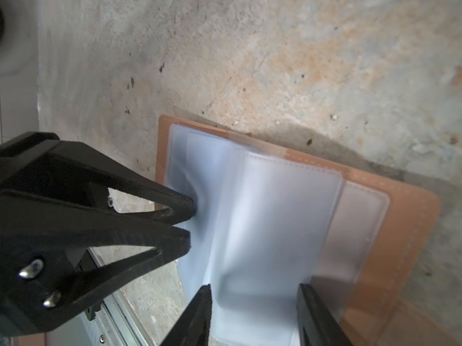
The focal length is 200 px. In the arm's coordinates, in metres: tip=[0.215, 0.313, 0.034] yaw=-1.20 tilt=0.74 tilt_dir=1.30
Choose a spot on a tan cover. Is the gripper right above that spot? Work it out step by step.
Tan cover: at (413, 211)
Going straight down, the gripper lands at: (269, 282)
Error right in the picture ≈ 0.059 m
Error up in the picture ≈ 0.042 m
Picture right, in the arm's axes = (cos(yaw), sin(yaw)) = (cos(-1.20), sin(-1.20)) = (0.362, -0.932)
Picture up, in the arm's axes = (-sin(yaw), cos(yaw)) = (0.932, 0.362)
Move = error right · picture right + error up · picture up = 0.059 · (0.362, -0.932) + 0.042 · (0.932, 0.362) = (0.061, -0.040) m
Target = tip + move = (0.215, 0.313) + (0.061, -0.040) = (0.276, 0.273) m
Distance to move = √(0.061² + (-0.040)²) = 0.073 m
Lined up (within 0.02 m)? 0.073 ≥ 0.02, so no
